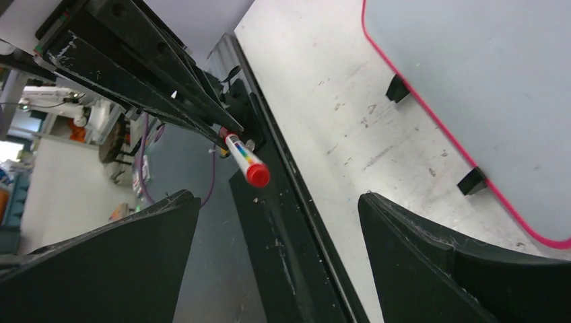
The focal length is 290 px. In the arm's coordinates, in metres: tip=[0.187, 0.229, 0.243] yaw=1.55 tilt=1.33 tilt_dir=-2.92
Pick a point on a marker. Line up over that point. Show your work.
Marker: at (252, 166)
Spot straight below the gripper: (277, 196)
Gap right in the image ≈ 0.004 m
Gap up in the image ≈ 0.010 m
Image right, in the arm's axes = (cos(yaw), sin(yaw)) = (cos(1.55), sin(1.55)) = (0.021, 1.000)
Image up, in the arm's axes = (-sin(yaw), cos(yaw)) = (-1.000, 0.021)
Move = gap right * image right + gap up * image up = 0.004 * (0.021, 1.000) + 0.010 * (-1.000, 0.021) = (-0.010, 0.004) m
Target = tip + move = (0.187, 0.229) + (-0.010, 0.004) = (0.177, 0.233) m
Distance to move = sqrt((-0.010)^2 + 0.004^2) = 0.011 m
Lined up before the move (within 0.02 m)? 0.011 < 0.02, so yes
